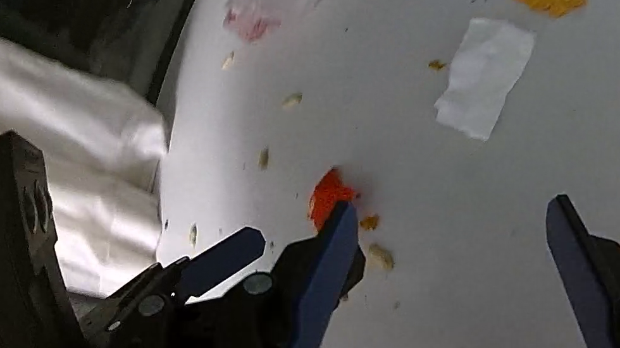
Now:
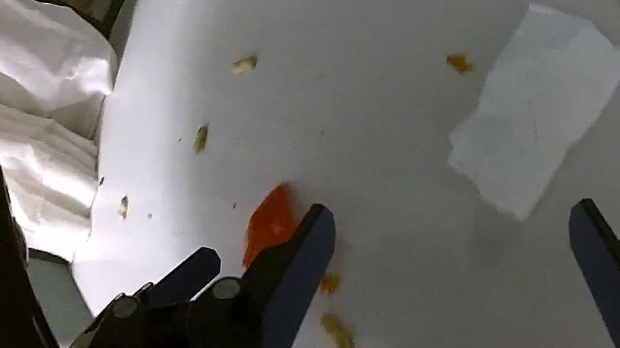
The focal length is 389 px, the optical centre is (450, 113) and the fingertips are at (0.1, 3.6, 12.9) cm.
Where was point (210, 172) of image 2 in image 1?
[275, 181]
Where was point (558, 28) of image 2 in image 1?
[490, 29]
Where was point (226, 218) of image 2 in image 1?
[291, 206]
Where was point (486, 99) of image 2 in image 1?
[453, 78]
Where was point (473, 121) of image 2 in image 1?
[448, 92]
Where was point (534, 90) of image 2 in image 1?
[481, 66]
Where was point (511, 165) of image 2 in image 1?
[474, 110]
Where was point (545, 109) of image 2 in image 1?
[488, 75]
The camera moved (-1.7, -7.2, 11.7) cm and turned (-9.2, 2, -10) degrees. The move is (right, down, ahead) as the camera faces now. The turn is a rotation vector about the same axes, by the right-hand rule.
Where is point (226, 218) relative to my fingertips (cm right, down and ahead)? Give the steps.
Same point in image 1: (291, 206)
Lens distortion: too large to triangulate
Estimated depth: about 24.5 cm
Right of the camera: about -16.5 cm
Down from the camera: about 7.7 cm
From the fingertips = (right, down, depth) - fingertips = (-16.5, 7.7, 24.5) - (0.1, 3.6, 12.9) = (-16.6, 4.1, 11.6) cm
If I closed now, would that point be between the fingertips? no
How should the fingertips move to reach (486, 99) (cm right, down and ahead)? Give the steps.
Same point in image 1: (453, 78)
Lens distortion: small
Without the rotation = (453, 78) rotated by (9.2, -2, 10) degrees = (451, 14)
Disparity in y = 14 - 99 = -85 px
Pixels from centre = 14 - 113 = -99 px
Depth = (focal length * move down - pixels from centre * move ahead) / disparity = (389 * (-7.2) - (-99) * 11.7) / (-85) = (-2800.8 - (-1158.3)) / (-85) = -1642.5 / (-85) = 19.3 cm
Right of the camera = (x - centre x) * depth / focal length = (486 - 450) * 19.3 / 389 = 1.8 cm
Down from the camera = (y - centre y) * depth / focal length = (99 - 113) * 19.3 / 389 = -0.7 cm
From the fingertips = (right, down, depth) - fingertips = (1.8, -0.7, 19.3) - (0.1, 3.6, 12.9) = (1.7, -4.3, 6.4) cm
If I closed now, would that point be between the fingertips? no
